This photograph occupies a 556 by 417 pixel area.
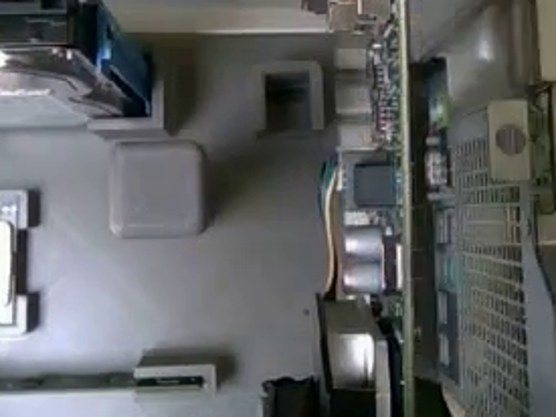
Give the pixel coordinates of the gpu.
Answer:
(389,138)

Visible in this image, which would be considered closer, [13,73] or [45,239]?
[13,73]

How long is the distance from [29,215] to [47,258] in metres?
0.023

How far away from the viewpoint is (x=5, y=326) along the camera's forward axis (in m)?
0.375

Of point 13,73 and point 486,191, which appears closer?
point 13,73

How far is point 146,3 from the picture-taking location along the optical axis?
0.391 metres

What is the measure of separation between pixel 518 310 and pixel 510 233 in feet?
0.080

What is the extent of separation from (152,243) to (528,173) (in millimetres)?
203

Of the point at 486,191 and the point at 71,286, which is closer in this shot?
the point at 486,191

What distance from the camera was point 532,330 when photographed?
24.1cm

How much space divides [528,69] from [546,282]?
0.201 feet

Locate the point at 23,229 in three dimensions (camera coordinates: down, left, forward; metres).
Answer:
(0.009, 0.121, 0.385)

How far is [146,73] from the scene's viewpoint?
348 millimetres

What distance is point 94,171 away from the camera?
1.264 ft

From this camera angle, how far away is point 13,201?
0.375 metres

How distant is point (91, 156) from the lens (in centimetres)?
38.5

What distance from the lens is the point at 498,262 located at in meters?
0.276

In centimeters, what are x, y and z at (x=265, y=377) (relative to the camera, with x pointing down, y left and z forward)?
(7.8, 0.5, 38.6)
